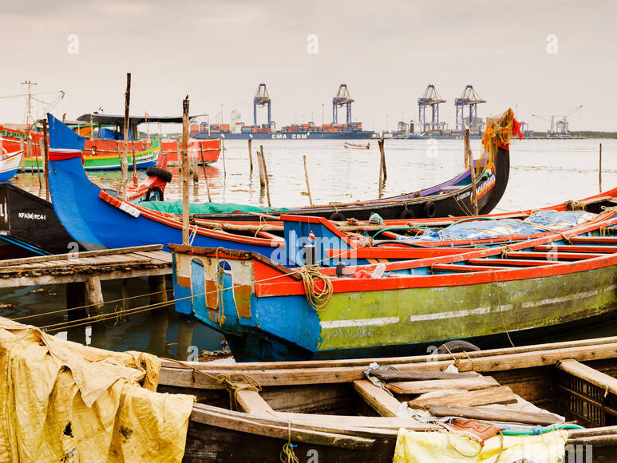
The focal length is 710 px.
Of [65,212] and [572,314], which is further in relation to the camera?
[65,212]

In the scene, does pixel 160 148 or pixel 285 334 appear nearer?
pixel 285 334

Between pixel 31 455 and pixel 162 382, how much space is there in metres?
1.23

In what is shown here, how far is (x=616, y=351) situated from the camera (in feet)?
20.4

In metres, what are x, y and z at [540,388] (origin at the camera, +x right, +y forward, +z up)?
(2.04, 6.14, -1.37)

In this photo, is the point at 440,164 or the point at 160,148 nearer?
the point at 160,148

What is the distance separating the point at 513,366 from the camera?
19.5ft

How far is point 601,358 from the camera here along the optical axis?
6.17 metres

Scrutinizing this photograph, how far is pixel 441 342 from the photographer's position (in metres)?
8.59

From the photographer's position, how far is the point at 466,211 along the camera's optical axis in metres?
17.1

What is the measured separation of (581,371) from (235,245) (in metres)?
6.60

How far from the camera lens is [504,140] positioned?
17.3 meters

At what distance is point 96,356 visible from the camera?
4.35 metres

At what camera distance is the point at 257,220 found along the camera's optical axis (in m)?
14.2

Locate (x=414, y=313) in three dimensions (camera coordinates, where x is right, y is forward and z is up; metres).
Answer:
(1.26, 8.37, -0.97)

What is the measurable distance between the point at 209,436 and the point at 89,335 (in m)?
7.01

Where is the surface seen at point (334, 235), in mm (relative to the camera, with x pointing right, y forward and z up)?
(367, 10223, -57)

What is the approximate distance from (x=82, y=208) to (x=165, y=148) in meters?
30.7

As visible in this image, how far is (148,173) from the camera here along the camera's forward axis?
51.1ft

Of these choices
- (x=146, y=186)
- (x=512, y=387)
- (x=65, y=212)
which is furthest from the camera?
(x=146, y=186)

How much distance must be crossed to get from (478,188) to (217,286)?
10802 mm

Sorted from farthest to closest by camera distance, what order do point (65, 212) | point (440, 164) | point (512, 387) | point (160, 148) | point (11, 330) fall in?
point (440, 164)
point (160, 148)
point (65, 212)
point (512, 387)
point (11, 330)

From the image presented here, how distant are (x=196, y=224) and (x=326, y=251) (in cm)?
352
